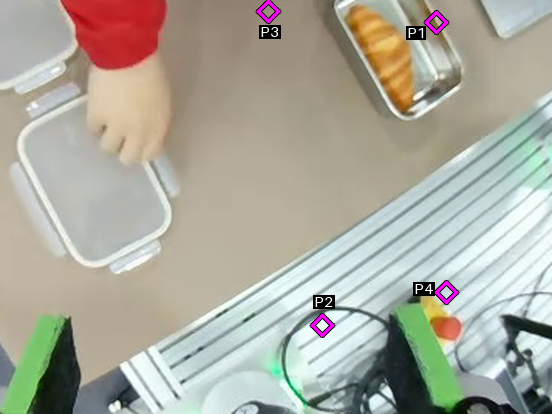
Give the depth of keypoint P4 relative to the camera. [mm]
Approximately 936 millimetres
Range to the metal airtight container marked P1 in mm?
Approximately 685 millimetres
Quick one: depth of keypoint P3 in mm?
Approximately 675 millimetres
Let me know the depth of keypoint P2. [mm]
Approximately 865 millimetres
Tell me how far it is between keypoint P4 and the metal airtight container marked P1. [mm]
Approximately 468 millimetres
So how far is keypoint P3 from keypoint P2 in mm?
Approximately 477 millimetres
